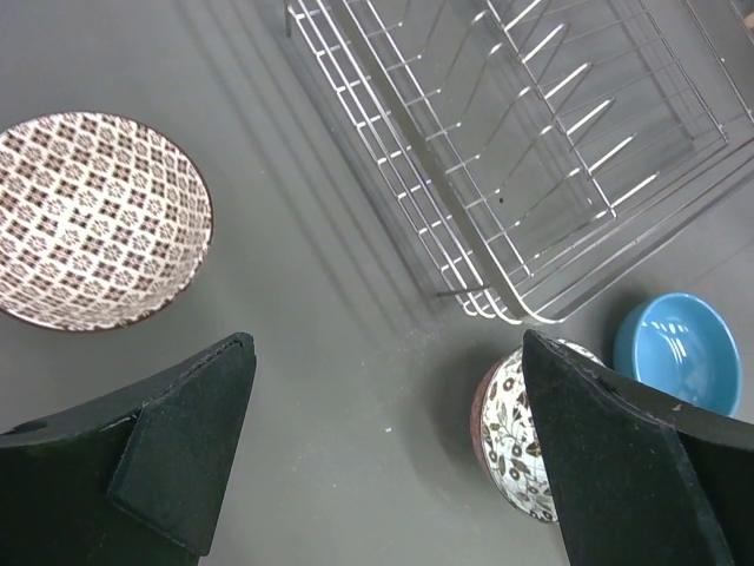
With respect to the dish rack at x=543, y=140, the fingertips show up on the left side of the frame.
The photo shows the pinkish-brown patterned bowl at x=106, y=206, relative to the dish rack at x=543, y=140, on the left.
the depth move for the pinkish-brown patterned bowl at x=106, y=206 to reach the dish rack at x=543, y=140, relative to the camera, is farther
